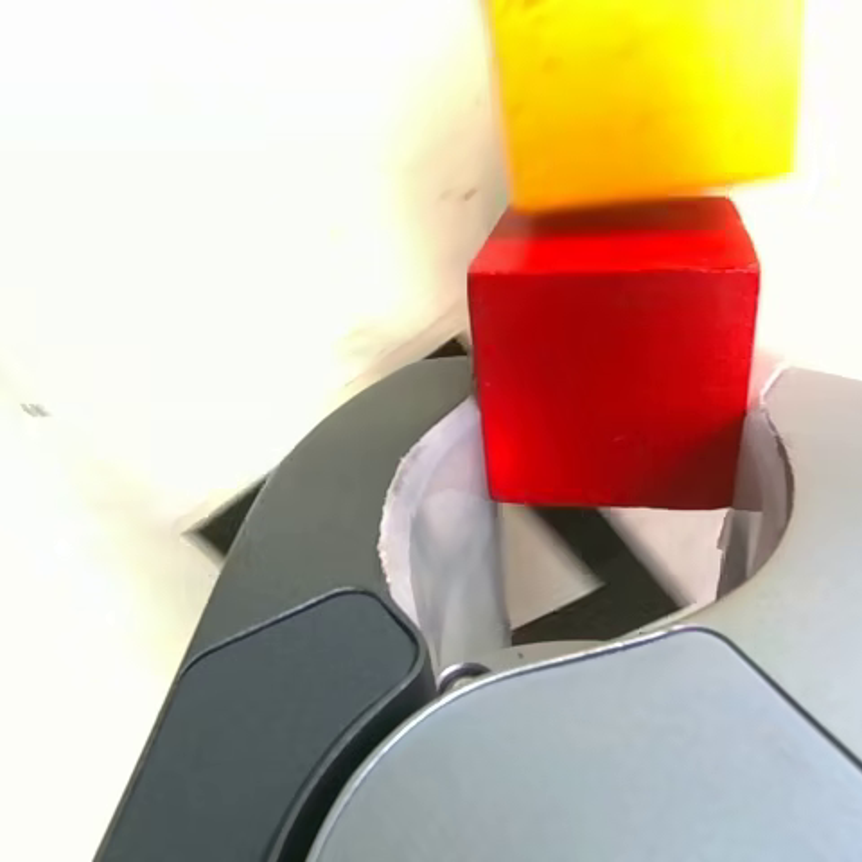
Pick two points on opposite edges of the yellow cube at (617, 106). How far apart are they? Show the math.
Real size: about 3.9 cm
Edge pixels: (500, 106), (798, 106)
Size in the image = 798 - 500 = 298 px
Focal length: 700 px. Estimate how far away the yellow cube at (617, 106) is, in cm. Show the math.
Depth = focal length * real size / size in the image = 700 * 3.9 / 298 = 9.2 cm
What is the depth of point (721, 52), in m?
0.088
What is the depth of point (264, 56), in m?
0.136
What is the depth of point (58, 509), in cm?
20.7
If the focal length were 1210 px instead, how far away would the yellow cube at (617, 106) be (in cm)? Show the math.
Depth = focal length * real size / size in the image = 1210 * 3.9 / 298 = 15.8 cm
